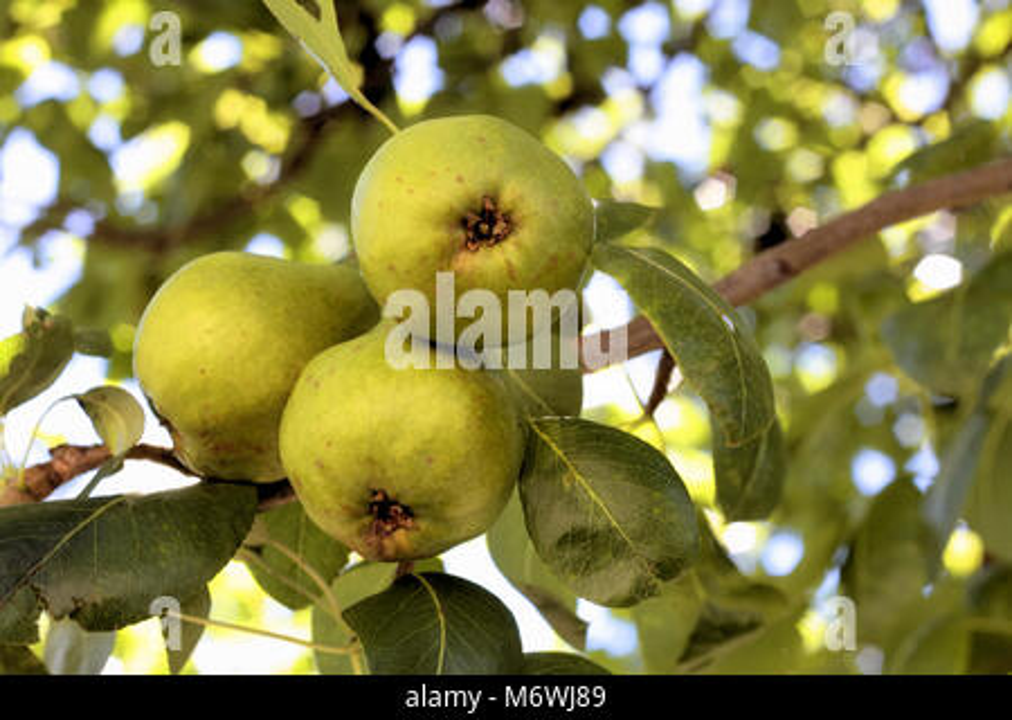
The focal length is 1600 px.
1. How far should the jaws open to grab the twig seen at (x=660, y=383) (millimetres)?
Best guess: 4 millimetres.
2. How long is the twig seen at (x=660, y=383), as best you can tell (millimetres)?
I'd put the twig seen at (x=660, y=383) at 24 millimetres.
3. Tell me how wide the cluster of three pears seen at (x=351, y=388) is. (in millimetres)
It measures about 116 millimetres.
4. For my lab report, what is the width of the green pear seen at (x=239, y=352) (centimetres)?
It's about 6.3 centimetres across.
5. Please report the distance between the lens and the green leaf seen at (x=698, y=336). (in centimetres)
It's 43.2 centimetres away.
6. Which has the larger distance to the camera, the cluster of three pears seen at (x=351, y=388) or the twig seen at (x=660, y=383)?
The twig is further.
